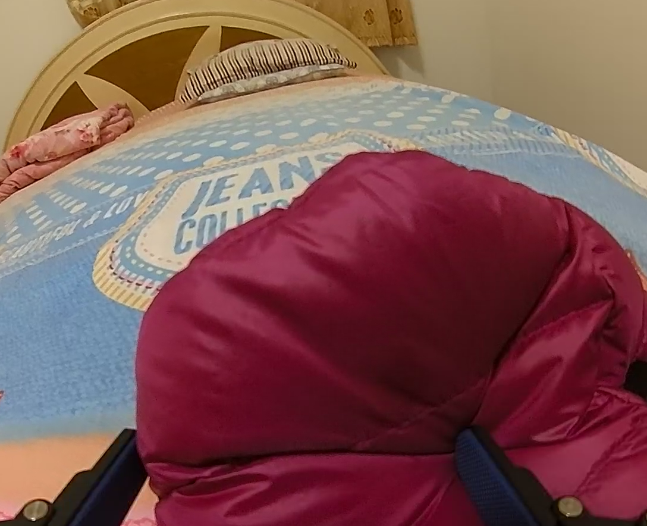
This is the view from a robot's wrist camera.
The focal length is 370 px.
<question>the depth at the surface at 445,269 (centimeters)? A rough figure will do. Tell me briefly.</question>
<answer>About 11 centimetres from the camera.</answer>
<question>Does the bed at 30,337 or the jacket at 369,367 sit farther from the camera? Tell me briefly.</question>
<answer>I think the bed.</answer>
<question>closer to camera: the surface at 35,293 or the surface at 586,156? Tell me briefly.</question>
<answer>The surface at 35,293 is closer to the camera.</answer>
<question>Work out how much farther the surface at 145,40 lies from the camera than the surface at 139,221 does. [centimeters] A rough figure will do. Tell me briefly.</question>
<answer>Roughly 77 centimetres farther from the camera.</answer>
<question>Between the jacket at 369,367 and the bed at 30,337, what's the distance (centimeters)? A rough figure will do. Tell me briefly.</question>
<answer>Somewhere around 29 centimetres.</answer>
